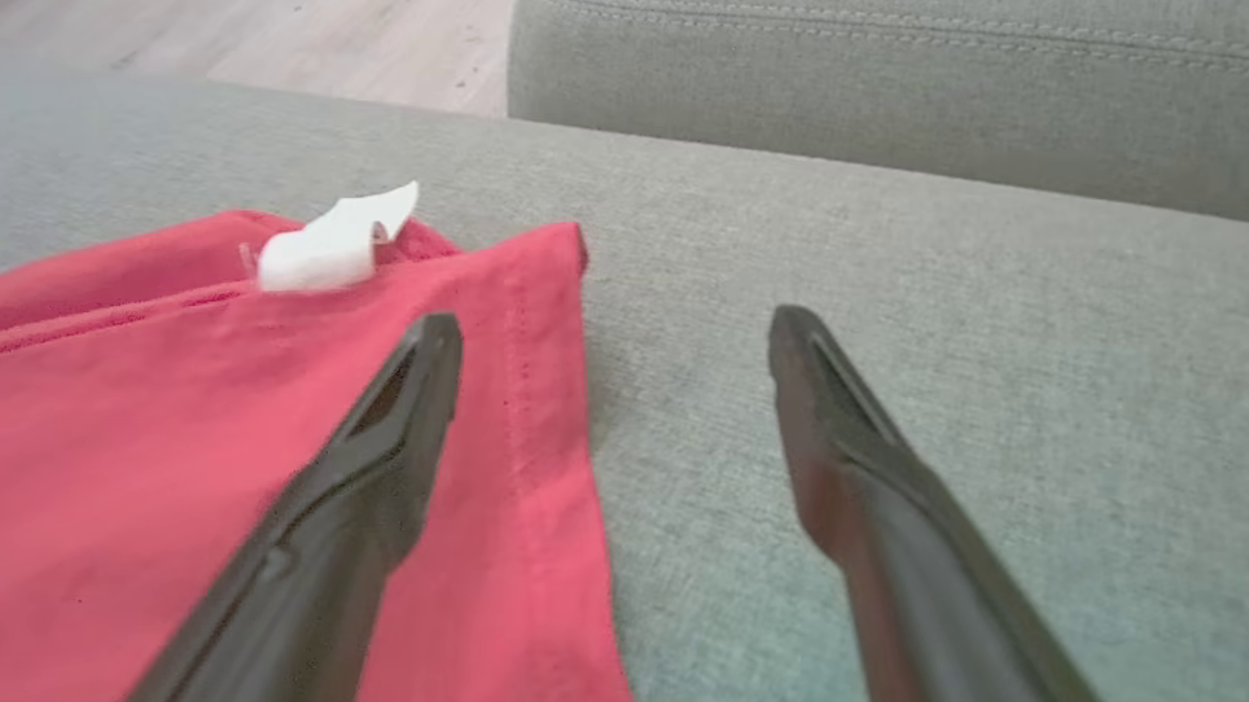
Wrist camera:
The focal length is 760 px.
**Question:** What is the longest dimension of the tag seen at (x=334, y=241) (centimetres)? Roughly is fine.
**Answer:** 4 centimetres

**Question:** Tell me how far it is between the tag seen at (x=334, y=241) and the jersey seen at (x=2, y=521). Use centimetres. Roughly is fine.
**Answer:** 8 centimetres

